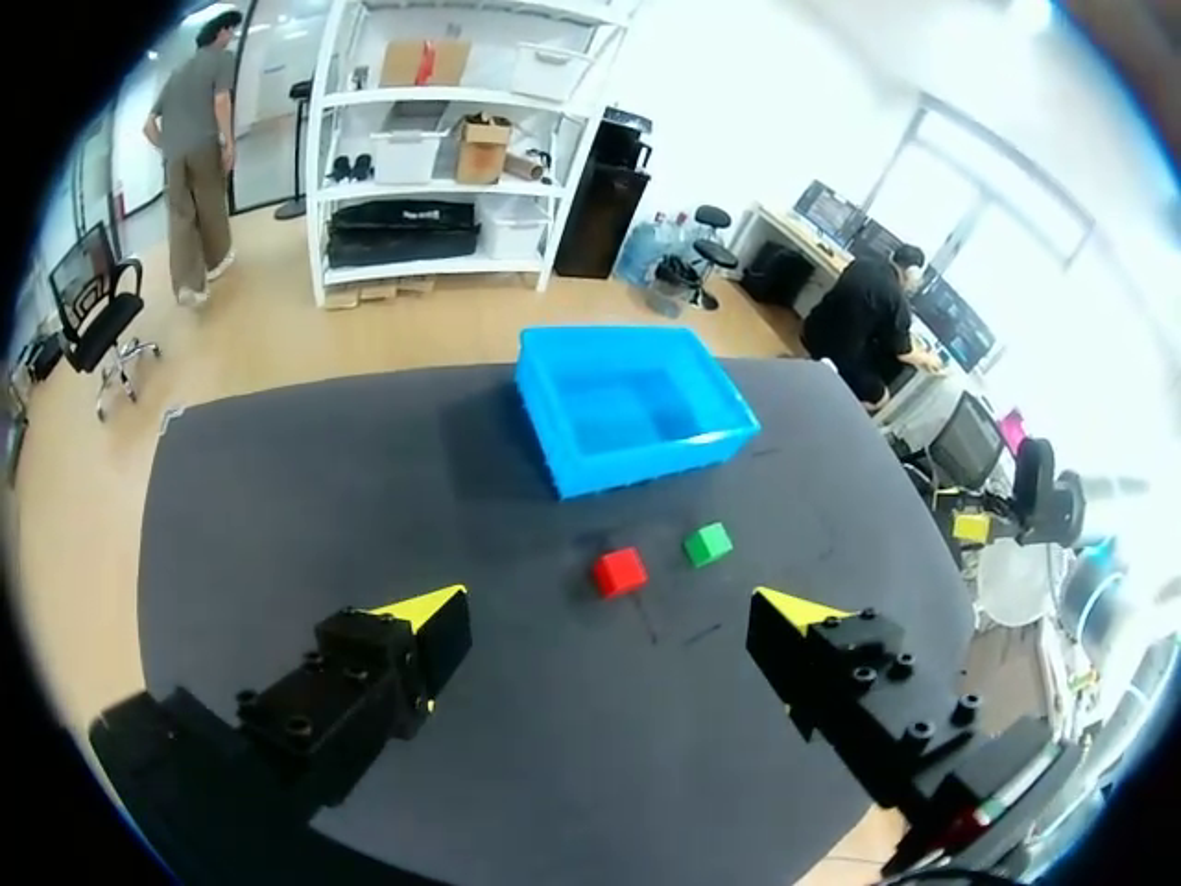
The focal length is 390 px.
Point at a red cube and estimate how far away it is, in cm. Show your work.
Position in the image: (619, 571)
Edges: (595, 580), (643, 564)
Apparent size = √((643 - 595)² + (580 - 564)²) = 51 px
True size ≈ 4.1 cm
Distance from the camera = focal length × true size / apparent size = 390 × 4.1 / 51 = 31.4 cm
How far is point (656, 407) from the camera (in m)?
0.470
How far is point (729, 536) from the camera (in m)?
0.394
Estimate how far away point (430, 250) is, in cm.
142.7
